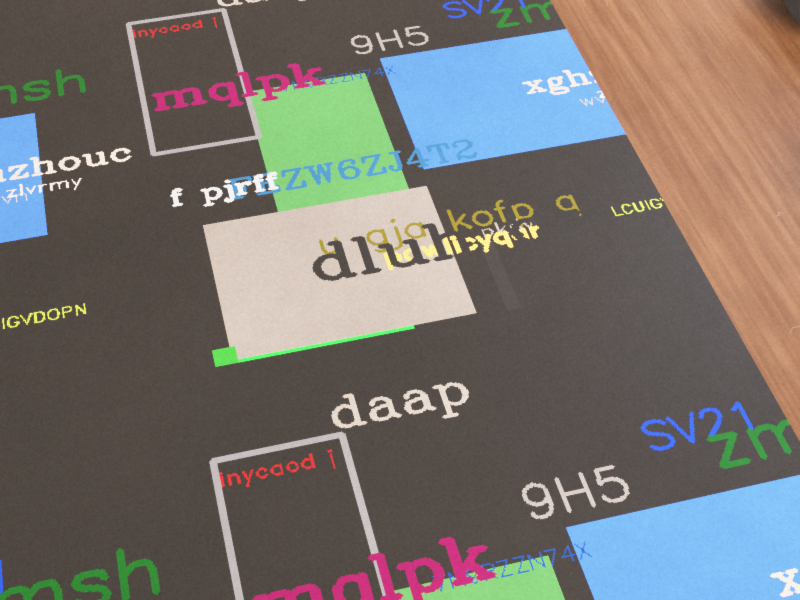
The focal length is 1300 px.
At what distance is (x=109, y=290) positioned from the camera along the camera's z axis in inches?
10.77

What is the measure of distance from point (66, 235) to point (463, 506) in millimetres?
109

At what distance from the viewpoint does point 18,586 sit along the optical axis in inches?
8.93

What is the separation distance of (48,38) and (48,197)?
0.060 m

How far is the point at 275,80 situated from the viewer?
32.0 centimetres

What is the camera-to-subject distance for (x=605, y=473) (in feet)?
0.796

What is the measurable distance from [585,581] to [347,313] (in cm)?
7.6

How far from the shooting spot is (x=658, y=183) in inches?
13.59

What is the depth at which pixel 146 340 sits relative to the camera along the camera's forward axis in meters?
0.264

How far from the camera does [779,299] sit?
0.317m

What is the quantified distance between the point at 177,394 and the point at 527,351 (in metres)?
0.070

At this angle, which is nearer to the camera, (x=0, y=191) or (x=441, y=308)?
(x=441, y=308)

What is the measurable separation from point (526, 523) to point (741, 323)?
103 mm

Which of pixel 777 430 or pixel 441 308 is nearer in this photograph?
pixel 777 430

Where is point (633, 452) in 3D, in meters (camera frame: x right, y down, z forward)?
(0.044, 0.029, 0.246)

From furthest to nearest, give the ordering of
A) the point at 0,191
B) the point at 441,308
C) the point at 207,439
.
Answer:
the point at 0,191, the point at 441,308, the point at 207,439

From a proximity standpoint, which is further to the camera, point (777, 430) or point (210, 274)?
point (210, 274)

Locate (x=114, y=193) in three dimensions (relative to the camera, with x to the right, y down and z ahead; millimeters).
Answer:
(-64, -24, 293)

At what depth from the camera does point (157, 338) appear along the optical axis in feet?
0.868

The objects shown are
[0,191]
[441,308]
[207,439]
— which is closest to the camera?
[207,439]

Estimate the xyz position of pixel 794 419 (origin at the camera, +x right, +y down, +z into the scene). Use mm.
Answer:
(89, 27, 293)

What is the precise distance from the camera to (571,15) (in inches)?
15.56
